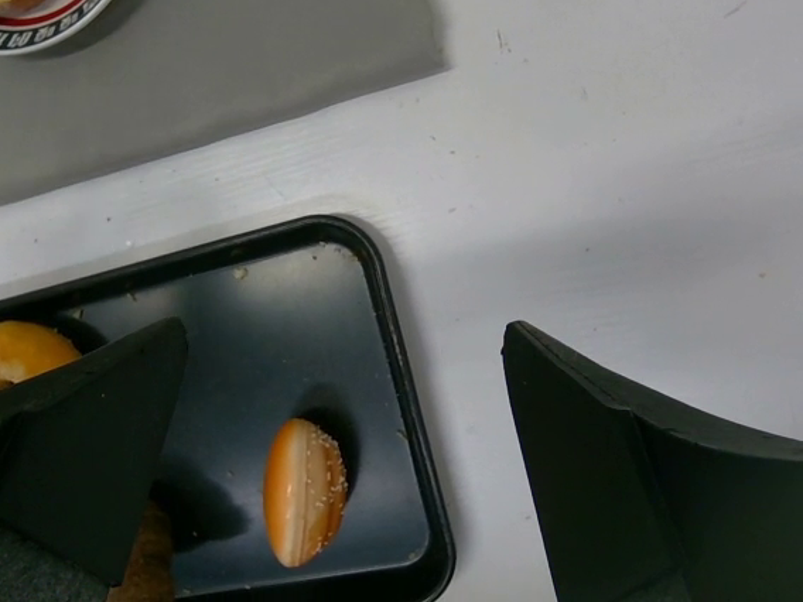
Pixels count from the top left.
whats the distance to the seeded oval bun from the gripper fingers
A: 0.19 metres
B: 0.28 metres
A
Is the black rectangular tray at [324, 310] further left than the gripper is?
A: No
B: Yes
B
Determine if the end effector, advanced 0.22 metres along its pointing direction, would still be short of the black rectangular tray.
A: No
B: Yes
A
